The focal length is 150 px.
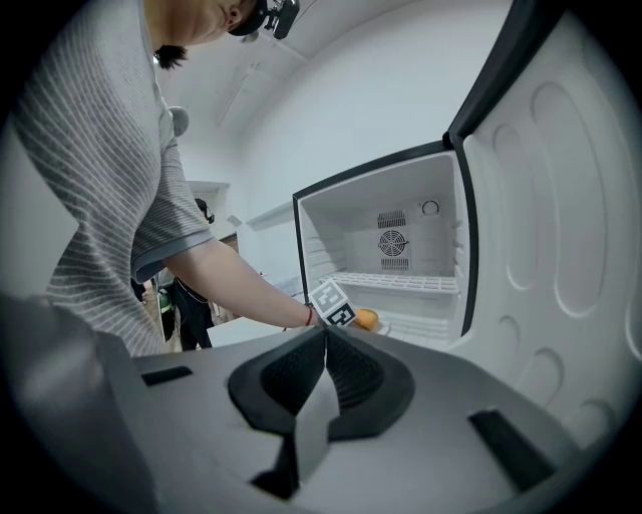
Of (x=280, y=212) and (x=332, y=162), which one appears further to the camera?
(x=280, y=212)

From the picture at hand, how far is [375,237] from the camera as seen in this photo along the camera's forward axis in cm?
49.1

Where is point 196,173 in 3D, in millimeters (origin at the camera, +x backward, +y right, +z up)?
(-1556, -1728, 1107)

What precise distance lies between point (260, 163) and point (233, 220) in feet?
3.06

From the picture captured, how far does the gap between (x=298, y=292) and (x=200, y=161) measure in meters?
2.25

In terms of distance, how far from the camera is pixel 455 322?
0.760ft

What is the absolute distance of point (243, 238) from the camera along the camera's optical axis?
2025 mm

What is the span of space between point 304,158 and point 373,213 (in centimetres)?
110.7

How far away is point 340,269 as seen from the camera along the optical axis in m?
0.54

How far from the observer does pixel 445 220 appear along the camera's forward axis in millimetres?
344

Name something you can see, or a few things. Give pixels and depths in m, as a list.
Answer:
- fruit (367, 319): 0.396 m

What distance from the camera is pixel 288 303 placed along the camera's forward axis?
29.1 centimetres

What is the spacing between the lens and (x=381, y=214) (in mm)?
468

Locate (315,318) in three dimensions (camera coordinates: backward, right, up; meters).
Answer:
(-0.300, -0.017, -0.132)

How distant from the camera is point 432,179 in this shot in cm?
25.4

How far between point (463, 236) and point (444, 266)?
0.22 m

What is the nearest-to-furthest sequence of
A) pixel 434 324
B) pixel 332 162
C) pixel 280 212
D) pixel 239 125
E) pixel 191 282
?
1. pixel 191 282
2. pixel 434 324
3. pixel 332 162
4. pixel 280 212
5. pixel 239 125

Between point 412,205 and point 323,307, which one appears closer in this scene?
point 323,307
